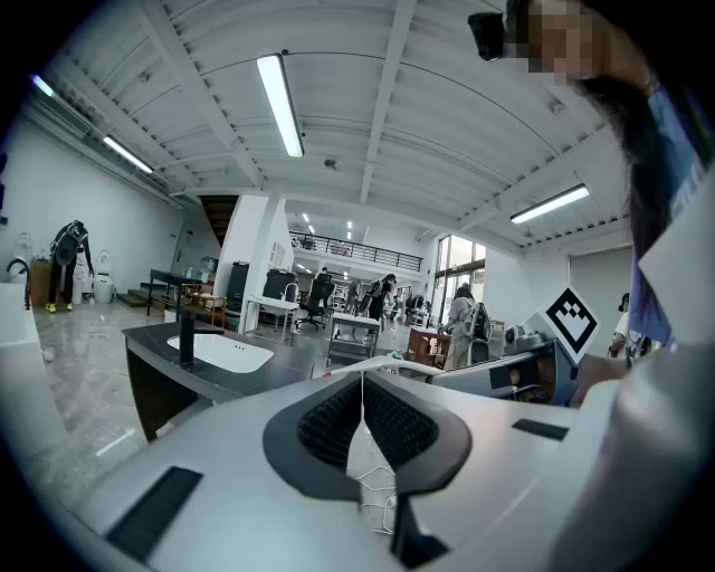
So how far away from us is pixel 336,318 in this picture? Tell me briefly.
Maybe 2.42 m.

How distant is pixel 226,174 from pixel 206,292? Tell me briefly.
Around 2.30 m.

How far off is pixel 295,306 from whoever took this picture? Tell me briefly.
Roughly 2.57 m.

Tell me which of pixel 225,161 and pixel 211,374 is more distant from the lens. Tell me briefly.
Looks like pixel 225,161.

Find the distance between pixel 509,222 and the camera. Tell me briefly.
I'd say 2.39 m.

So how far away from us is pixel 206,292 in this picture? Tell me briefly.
About 2.51 m.

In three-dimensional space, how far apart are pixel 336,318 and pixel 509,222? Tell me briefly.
~3.51 m

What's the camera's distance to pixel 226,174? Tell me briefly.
It's 2.41 m away.

